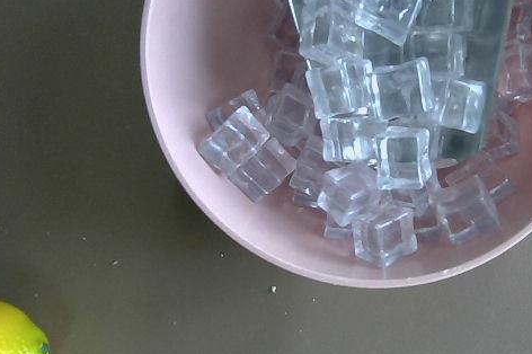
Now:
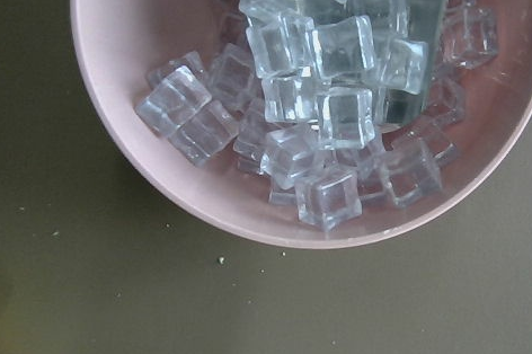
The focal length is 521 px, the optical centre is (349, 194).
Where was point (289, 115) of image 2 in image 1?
[347, 155]
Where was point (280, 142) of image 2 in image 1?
[336, 180]
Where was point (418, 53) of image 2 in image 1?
[476, 92]
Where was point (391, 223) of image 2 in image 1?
[449, 262]
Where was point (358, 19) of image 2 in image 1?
[418, 63]
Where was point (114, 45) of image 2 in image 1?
[178, 88]
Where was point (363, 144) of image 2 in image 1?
[422, 185]
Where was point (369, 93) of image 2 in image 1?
[426, 132]
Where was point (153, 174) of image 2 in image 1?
[217, 214]
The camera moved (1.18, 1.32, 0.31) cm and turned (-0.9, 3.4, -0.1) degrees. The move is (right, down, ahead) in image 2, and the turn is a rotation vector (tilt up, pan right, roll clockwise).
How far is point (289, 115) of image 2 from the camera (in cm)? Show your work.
Match in image 1: (347, 155)
Lens distortion: small
With the camera's turn undone = (347, 155) rotated by (0.9, -3.4, 0.1) degrees = (316, 147)
Disparity in y = 147 - 115 = 32 px
Pixels from centre = 147 - 194 = -47 px
Depth = (focal length × move down - pixels from centre × move ahead) / disparity = (521 × 1.32 - (-47) × 0.31) / 32 = (687.72 - (-14.57)) / 32 = 702.29 / 32 = 21.9 cm
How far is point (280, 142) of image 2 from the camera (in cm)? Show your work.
Match in image 1: (336, 180)
Lens distortion: small
With the camera's turn undone = (336, 180) rotated by (0.9, -3.4, 0.1) degrees = (305, 172)
Disparity in y = 172 - 142 = 30 px
Pixels from centre = 172 - 194 = -22 px
Depth = (focal length × move down - pixels from centre × move ahead) / disparity = (521 × 1.32 - (-22) × 0.31) / 30 = (687.72 - (-6.82)) / 30 = 694.54 / 30 = 23.2 cm
